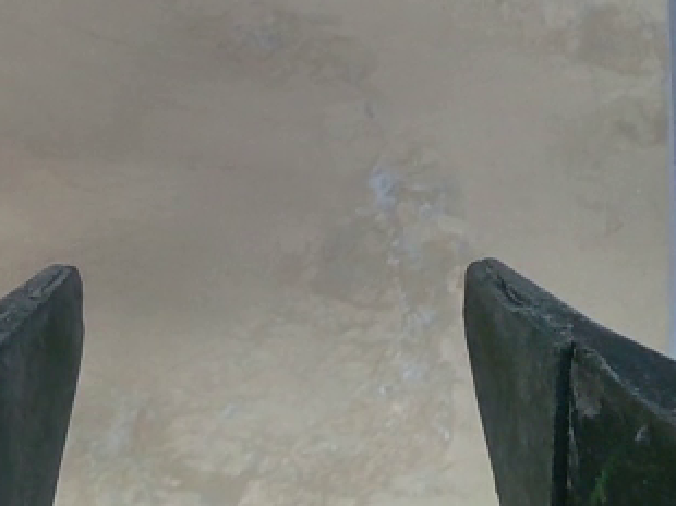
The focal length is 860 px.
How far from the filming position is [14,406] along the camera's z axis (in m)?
0.111

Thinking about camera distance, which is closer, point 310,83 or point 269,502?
point 269,502

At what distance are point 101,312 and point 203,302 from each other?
53mm

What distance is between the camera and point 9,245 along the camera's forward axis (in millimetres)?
440

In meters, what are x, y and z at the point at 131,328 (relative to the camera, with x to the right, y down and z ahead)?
(-0.105, 0.038, 0.434)

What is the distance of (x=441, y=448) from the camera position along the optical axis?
0.432 meters

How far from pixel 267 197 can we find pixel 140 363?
0.108 meters

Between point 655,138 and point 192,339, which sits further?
point 655,138

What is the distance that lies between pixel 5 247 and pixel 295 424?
0.176 m

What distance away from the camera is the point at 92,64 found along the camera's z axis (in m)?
0.467

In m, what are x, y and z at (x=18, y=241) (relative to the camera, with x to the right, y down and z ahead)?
(-0.169, -0.006, 0.441)

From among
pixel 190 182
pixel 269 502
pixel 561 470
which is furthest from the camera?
pixel 190 182

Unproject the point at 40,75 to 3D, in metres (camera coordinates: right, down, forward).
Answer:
(-0.167, -0.099, 0.463)

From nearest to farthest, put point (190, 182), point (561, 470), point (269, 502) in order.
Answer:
1. point (561, 470)
2. point (269, 502)
3. point (190, 182)

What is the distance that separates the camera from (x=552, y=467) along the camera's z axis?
0.108m

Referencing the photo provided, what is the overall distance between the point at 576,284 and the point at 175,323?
208 mm

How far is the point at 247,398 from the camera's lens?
0.431 m

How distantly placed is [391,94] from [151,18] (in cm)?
14.4

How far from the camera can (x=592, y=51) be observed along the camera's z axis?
489mm

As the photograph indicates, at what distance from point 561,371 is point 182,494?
347 millimetres

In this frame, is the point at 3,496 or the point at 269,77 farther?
the point at 269,77

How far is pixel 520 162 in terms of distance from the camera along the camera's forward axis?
0.470 meters

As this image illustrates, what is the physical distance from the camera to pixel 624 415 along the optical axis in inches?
3.41
